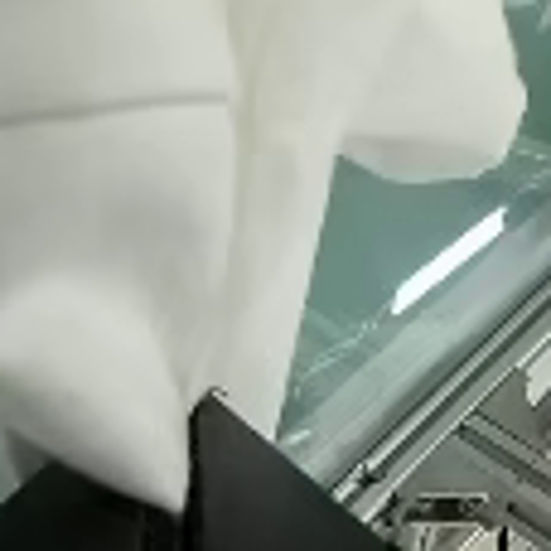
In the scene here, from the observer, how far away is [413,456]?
15.72 inches

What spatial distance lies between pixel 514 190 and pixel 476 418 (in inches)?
3.40

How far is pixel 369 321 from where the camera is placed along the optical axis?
339 millimetres

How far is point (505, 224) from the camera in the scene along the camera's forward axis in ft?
1.27

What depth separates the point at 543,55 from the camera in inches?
13.34

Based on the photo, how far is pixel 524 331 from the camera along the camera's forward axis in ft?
1.49

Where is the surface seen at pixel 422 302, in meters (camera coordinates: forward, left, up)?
(0.363, -0.045, -0.008)

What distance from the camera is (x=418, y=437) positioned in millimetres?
406

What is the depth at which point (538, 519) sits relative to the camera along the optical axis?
0.40 meters

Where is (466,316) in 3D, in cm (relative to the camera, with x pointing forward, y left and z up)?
(40.4, -6.5, -1.4)

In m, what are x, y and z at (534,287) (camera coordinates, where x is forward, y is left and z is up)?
(0.451, -0.098, -0.005)

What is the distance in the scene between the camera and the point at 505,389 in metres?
0.43

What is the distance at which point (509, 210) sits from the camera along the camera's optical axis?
1.262ft
